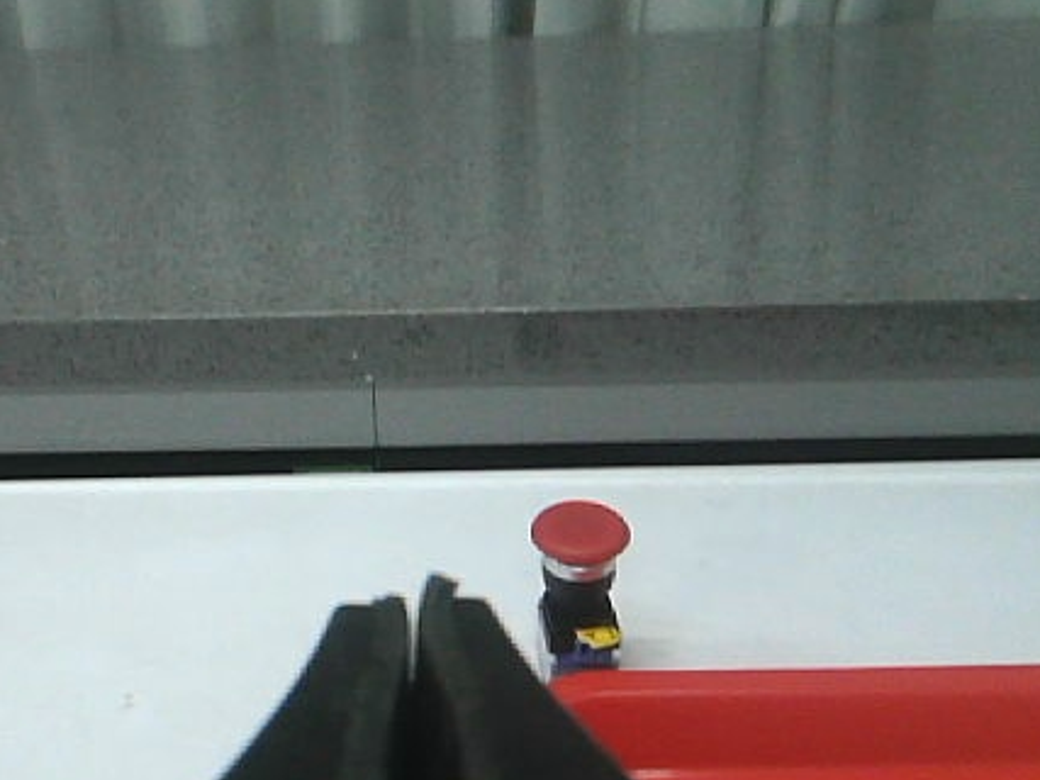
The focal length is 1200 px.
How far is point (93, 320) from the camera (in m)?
0.59
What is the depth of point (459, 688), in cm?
9.3
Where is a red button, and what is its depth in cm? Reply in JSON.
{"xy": [571, 530], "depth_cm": 46.7}
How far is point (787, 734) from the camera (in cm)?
44.5
